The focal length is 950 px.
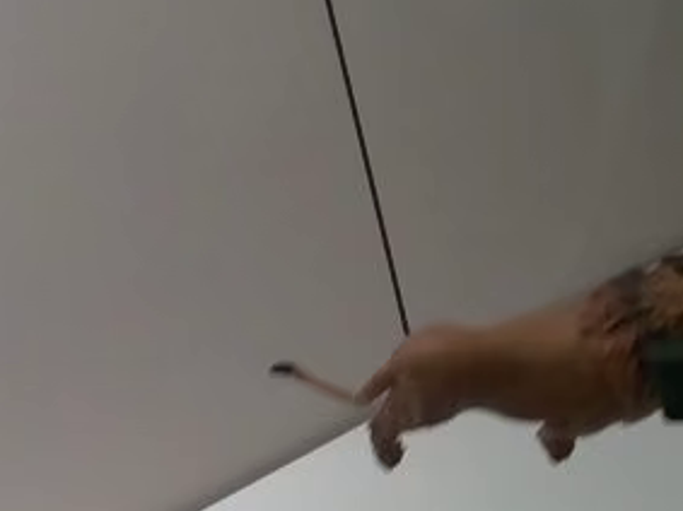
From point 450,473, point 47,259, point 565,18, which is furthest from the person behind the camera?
point 565,18

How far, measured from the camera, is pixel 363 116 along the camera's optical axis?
618 mm

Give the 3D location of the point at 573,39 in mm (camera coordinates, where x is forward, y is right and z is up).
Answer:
(710, 160, 152)

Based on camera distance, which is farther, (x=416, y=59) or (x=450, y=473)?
(x=416, y=59)

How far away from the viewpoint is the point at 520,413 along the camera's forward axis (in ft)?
0.81

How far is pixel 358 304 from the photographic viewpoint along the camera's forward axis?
0.63m

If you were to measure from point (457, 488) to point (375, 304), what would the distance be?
0.14m

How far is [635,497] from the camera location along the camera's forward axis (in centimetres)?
51.3

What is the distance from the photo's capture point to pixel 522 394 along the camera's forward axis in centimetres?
24.2

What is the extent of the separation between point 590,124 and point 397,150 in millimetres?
174

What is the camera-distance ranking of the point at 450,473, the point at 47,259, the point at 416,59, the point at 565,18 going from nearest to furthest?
the point at 47,259
the point at 450,473
the point at 416,59
the point at 565,18

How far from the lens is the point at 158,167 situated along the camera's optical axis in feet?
1.77

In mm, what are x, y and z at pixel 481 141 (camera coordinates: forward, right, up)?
(675, 93, 78)

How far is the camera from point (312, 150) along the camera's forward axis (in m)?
0.60

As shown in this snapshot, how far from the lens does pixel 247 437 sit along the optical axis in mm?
597

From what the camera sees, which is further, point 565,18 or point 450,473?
point 565,18

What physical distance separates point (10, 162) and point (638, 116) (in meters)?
0.48

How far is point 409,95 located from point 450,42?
47 mm

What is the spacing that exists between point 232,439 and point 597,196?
13.32 inches

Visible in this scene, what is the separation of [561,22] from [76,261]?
38.7cm

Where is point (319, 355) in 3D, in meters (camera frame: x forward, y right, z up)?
(0.621, -0.015, -0.065)

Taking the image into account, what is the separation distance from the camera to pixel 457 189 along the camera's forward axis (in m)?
0.67

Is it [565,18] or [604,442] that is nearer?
[604,442]
